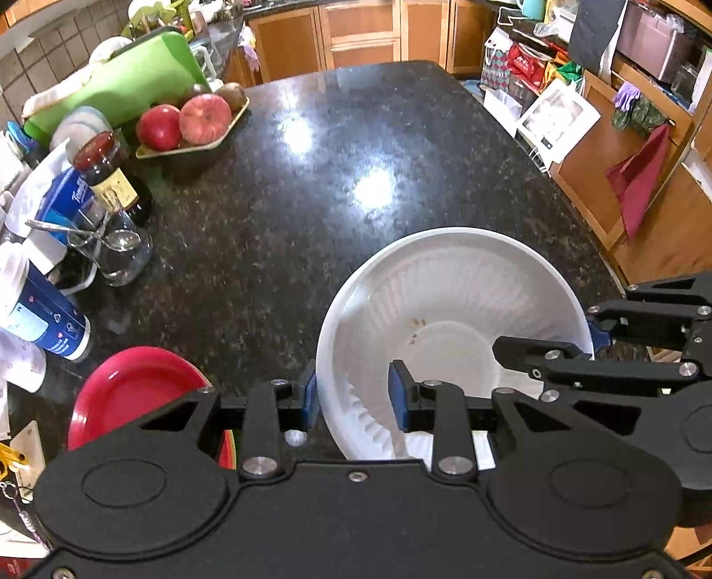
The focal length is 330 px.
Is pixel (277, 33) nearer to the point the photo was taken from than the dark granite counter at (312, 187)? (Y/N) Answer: N
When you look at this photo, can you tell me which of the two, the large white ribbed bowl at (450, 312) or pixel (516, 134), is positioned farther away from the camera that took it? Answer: Pixel (516, 134)
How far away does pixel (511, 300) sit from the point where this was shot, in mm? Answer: 166 mm
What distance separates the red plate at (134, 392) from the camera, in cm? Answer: 25 cm
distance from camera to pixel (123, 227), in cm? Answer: 31 cm
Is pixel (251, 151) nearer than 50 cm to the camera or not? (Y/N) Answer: Y
